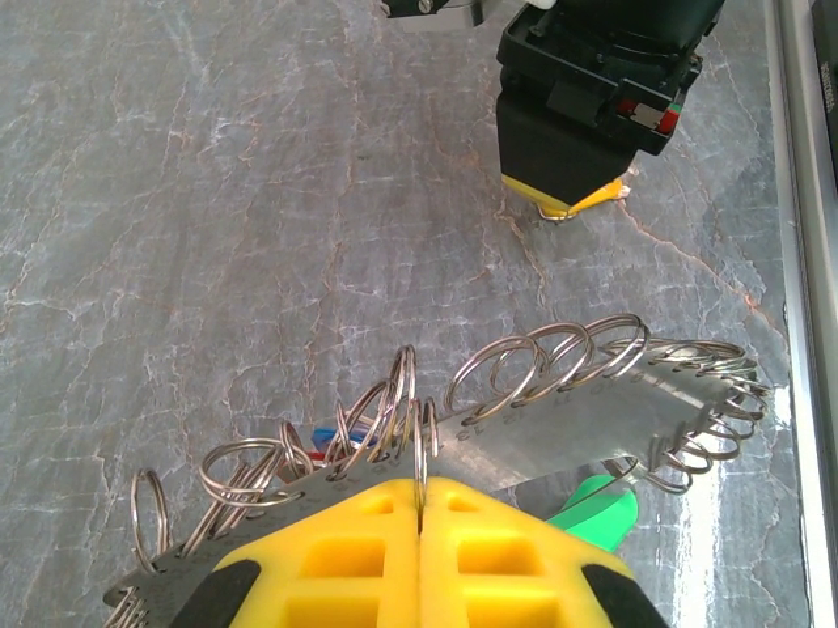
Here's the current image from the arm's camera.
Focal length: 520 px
jaw alignment to the green key - right by 6.2 centimeters and down by 6.7 centimeters
TCP to the green key along tool axis - 6.5 centimeters
